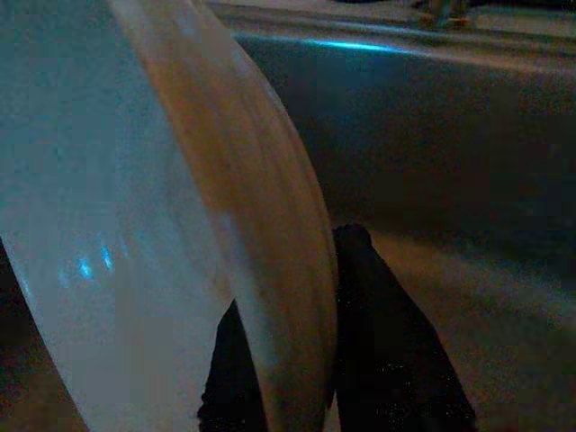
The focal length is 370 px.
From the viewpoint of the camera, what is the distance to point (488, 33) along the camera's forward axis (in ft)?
0.759

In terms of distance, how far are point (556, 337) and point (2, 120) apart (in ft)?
1.196

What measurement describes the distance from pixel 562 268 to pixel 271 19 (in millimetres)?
286

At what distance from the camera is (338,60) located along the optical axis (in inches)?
9.61

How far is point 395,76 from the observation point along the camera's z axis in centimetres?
23.9

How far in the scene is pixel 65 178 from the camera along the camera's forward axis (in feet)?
0.480

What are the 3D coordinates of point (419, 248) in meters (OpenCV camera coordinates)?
(0.117, 0.035, 0.308)

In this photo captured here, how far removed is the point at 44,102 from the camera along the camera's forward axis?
125 mm

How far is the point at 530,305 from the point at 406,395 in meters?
0.294

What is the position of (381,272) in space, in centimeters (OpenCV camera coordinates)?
(1.9, 1.2, 7.0)

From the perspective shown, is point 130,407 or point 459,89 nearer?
point 130,407

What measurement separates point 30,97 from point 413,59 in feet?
0.693

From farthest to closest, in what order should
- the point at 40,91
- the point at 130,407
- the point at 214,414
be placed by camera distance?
1. the point at 130,407
2. the point at 40,91
3. the point at 214,414

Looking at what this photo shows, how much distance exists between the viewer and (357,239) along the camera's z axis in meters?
0.080

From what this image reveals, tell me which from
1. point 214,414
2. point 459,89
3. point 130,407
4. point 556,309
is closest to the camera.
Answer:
point 214,414

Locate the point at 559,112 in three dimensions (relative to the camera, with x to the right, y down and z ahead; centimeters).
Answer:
(16.9, -5.9, 21.8)

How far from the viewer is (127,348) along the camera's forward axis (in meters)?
0.156

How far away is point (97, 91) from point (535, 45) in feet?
0.825

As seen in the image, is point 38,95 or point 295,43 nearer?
point 38,95

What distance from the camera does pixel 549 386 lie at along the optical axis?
0.251 meters

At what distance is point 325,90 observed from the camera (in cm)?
25.5

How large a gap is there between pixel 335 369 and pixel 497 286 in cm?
28.3
